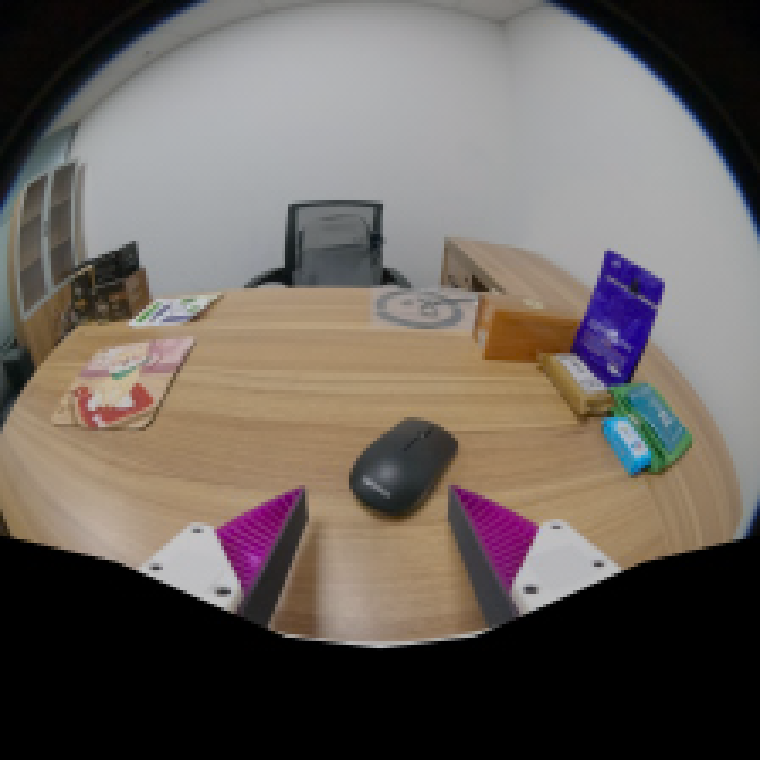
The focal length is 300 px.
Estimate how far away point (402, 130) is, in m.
1.17
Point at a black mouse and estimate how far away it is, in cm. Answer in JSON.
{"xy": [398, 473], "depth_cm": 21.2}
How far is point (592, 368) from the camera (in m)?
0.38
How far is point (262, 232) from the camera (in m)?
1.50
